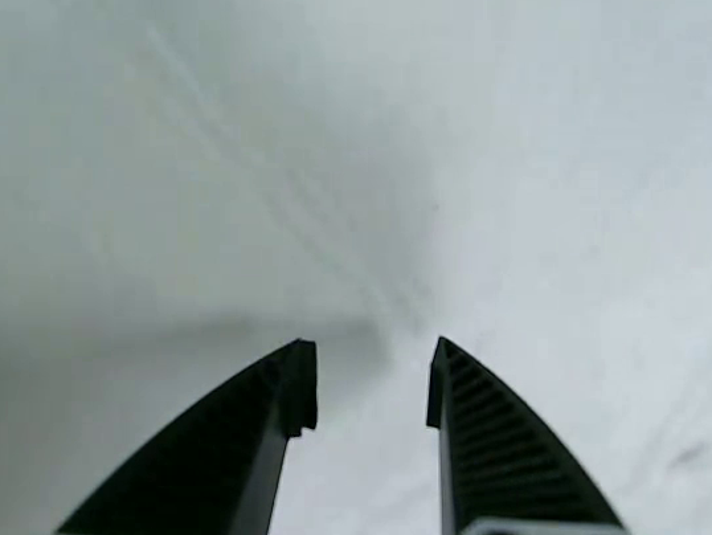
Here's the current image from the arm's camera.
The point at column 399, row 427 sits 0.142 m from the camera.
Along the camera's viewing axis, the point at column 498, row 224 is 0.147 m out.
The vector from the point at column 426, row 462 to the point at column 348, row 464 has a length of 0.019 m.
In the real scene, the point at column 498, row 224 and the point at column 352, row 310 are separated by 0.042 m, point to point.
